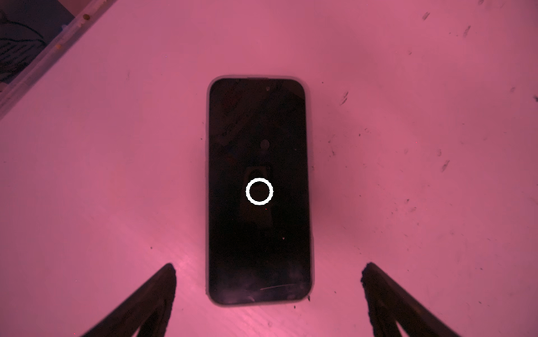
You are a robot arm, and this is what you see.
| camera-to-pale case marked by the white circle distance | 13.7 centimeters |
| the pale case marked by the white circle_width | 7.3 centimeters |
